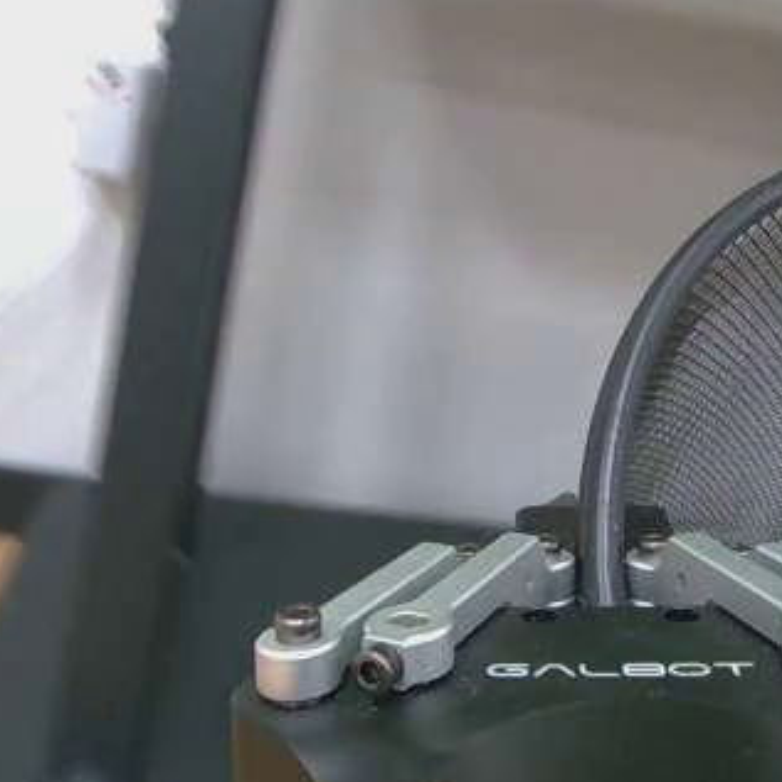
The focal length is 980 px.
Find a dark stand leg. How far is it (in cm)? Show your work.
Position in the image: (220, 33)
Endpoints: (136, 254), (230, 270)
Size in pixels = √((230 - 136)² + (270 - 254)²) = 95 px
Actual size ≈ 4.2 cm
Depth = focal length × actual size / size in pixels = 980 × 4.2 / 95 = 43.3 cm
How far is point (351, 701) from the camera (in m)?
0.15
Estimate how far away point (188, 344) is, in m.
0.45
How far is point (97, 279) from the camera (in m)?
0.73
